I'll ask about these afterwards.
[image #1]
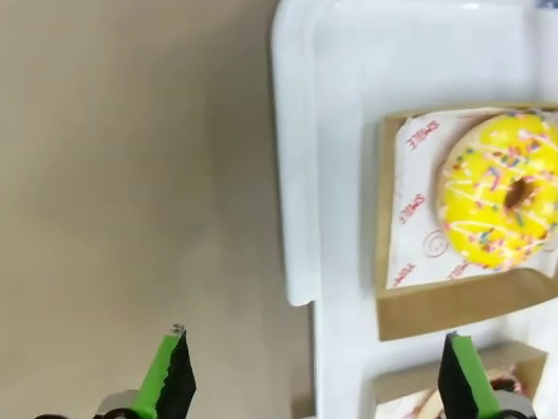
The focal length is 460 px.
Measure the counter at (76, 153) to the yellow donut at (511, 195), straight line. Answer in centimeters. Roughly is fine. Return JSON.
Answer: {"estimate_cm": 24}
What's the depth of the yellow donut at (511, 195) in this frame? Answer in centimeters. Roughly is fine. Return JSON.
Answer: {"estimate_cm": 25}
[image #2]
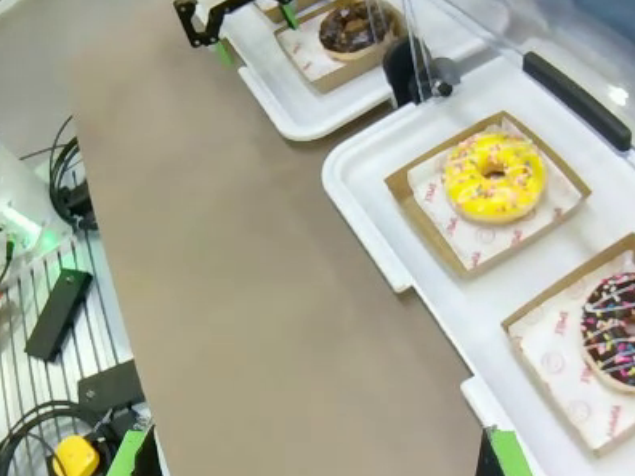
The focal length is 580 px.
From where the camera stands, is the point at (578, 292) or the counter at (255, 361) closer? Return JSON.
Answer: {"estimate": "point at (578, 292)"}
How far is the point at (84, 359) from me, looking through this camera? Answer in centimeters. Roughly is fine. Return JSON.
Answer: {"estimate_cm": 77}
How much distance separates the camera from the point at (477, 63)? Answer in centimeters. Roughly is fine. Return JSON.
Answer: {"estimate_cm": 60}
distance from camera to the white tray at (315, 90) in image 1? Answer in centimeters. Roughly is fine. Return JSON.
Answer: {"estimate_cm": 23}
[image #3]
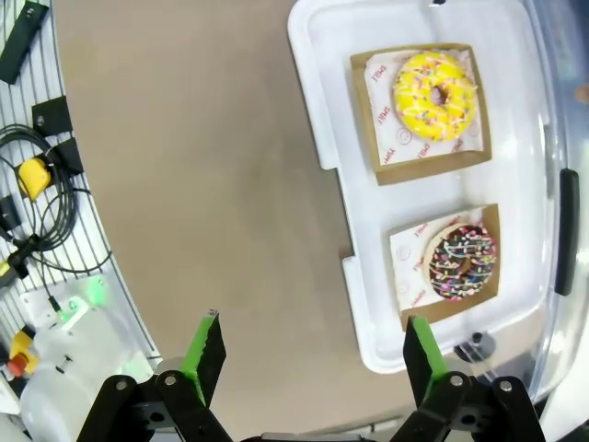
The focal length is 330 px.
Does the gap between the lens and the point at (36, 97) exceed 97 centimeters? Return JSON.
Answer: {"estimate": false}
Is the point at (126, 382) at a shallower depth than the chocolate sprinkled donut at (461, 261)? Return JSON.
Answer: {"estimate": true}
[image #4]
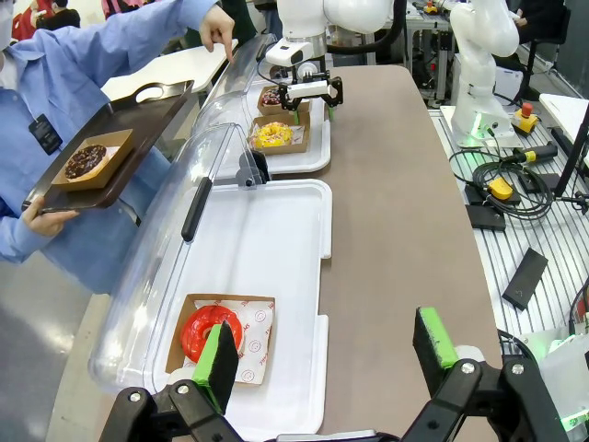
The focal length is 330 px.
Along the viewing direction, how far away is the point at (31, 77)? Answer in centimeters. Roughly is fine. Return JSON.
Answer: {"estimate_cm": 44}
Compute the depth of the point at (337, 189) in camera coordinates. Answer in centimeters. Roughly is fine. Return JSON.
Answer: {"estimate_cm": 66}
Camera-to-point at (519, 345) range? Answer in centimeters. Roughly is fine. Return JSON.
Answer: {"estimate_cm": 54}
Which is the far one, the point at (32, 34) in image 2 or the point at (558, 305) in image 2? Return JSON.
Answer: {"estimate": "point at (32, 34) in image 2"}
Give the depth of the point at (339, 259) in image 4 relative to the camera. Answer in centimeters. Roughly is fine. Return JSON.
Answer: {"estimate_cm": 54}
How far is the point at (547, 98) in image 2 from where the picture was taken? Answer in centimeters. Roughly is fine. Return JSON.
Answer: {"estimate_cm": 57}
